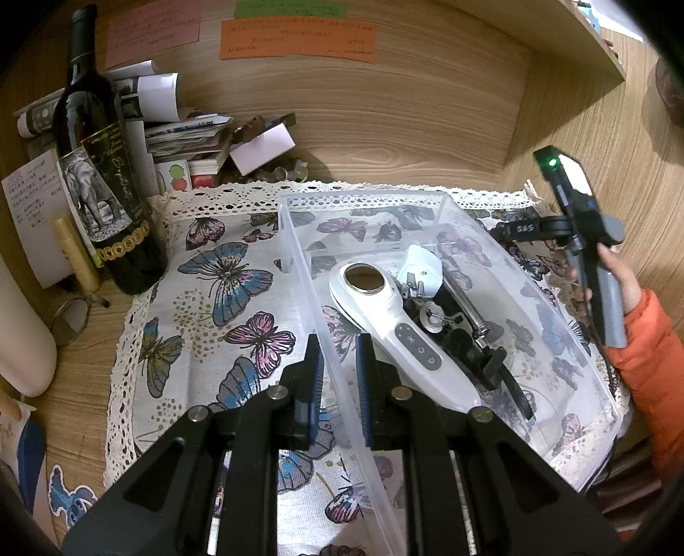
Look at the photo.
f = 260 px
[request] depth from camera for the butterfly-print cloth
[reply] Approx. 215 mm
[request] I'd like to know the width of the white plug adapter.
[reply] Approx. 37 mm
[request] I need the actual distance from the butterfly-print cloth at (x=222, y=299) to the white plug adapter at (x=421, y=267), not the on-screen one.
[reply] Approx. 172 mm
[request] Please report the distance between the lens and the white plug adapter.
[reply] Approx. 210 mm
